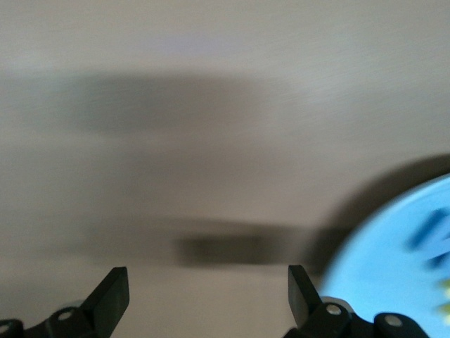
<question>Estimate how far from the lens the blue plate located at 384,260 is. Answer in cm.</question>
<answer>17.2</answer>
<question>need to line the fingers up with the blue plate located at 384,260, which way, left or right?</question>
<answer>right</answer>
